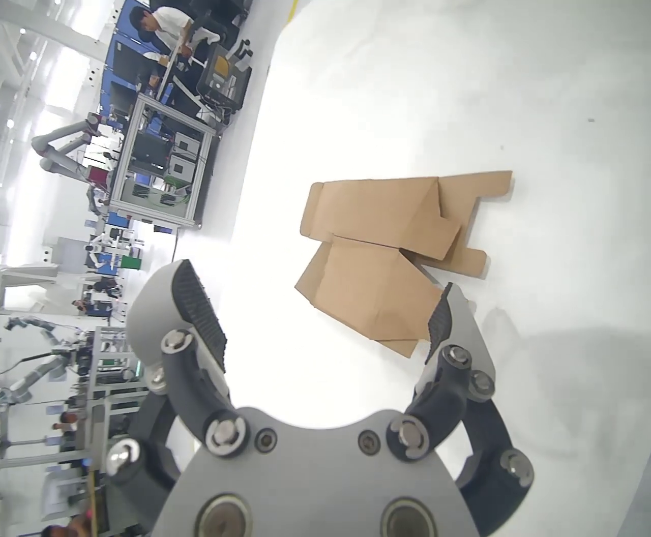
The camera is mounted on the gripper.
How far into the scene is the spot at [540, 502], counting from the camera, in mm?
130 millimetres

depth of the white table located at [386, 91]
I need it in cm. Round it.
28 centimetres

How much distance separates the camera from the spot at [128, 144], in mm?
2399 millimetres

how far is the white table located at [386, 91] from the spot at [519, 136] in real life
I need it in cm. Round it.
17 centimetres

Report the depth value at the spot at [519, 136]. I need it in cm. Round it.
17 centimetres

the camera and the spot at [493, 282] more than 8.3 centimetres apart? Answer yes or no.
yes

